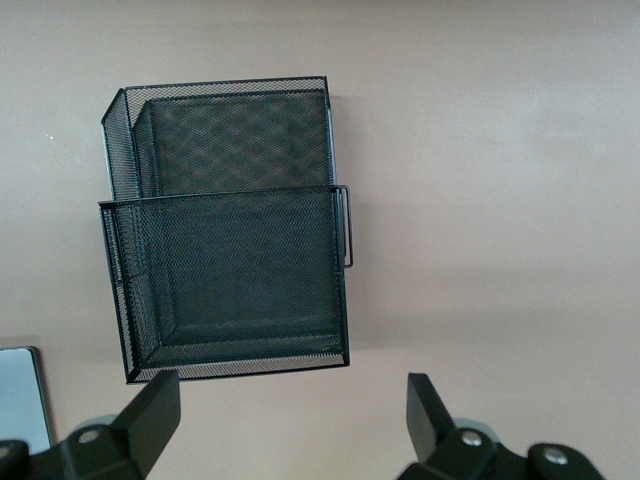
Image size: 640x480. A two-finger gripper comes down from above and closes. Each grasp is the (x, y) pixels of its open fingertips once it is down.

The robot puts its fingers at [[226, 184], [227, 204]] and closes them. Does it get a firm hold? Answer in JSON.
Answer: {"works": true}

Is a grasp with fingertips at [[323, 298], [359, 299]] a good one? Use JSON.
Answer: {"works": true}

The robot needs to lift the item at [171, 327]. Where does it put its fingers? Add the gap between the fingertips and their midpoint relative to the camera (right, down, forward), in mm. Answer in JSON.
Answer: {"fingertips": [[223, 182], [225, 207]], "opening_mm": 28, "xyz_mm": [-108, -52, 429]}

